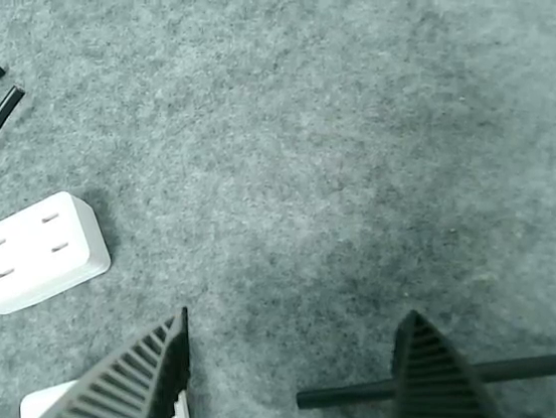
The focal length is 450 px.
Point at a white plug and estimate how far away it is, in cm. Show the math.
Position in the image: (46, 249)
Edge pixels: (8, 217), (46, 298)
Apparent size = √((46 - 8)² + (298 - 217)²) = 89 px
True size ≈ 3.3 cm
Depth = focal length × true size / apparent size = 450 × 3.3 / 89 = 16.7 cm
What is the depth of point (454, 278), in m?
0.147
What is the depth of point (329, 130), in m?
0.168
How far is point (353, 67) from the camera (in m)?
0.173
